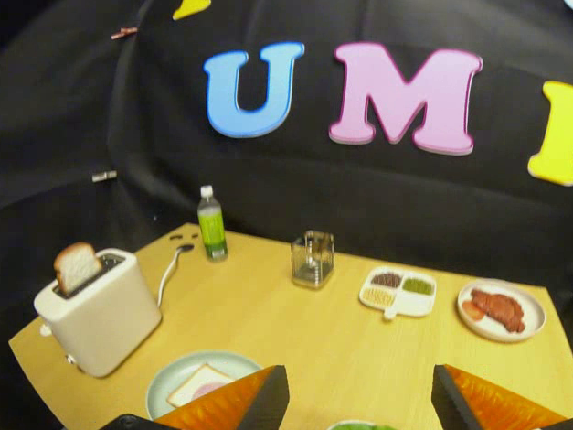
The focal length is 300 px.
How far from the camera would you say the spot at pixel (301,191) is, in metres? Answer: 0.830 m
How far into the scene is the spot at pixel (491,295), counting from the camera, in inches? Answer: 19.3 in
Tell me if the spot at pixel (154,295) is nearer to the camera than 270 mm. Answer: no
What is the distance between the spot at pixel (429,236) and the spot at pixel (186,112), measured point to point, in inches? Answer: 34.9 in
